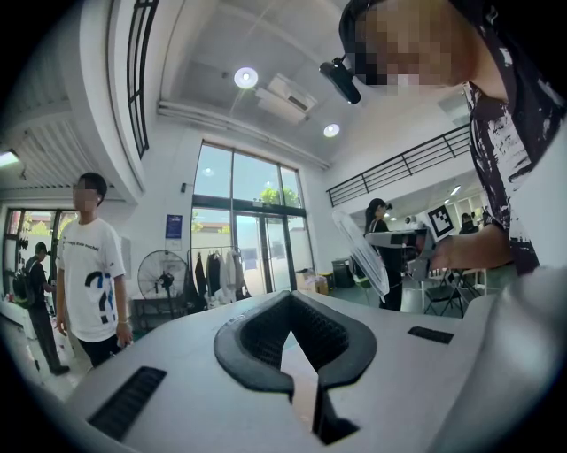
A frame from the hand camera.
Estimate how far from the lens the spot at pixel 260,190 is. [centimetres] It's about 408.6 cm away.
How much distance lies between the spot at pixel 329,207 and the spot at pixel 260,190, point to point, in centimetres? Somewhere around 311.9 cm.
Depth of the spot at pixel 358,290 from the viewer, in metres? About 3.355 m from the camera.
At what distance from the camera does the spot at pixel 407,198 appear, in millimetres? I'd estimate 3707 mm.
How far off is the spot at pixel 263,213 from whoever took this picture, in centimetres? About 392.5 cm.
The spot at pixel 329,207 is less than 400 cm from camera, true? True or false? False
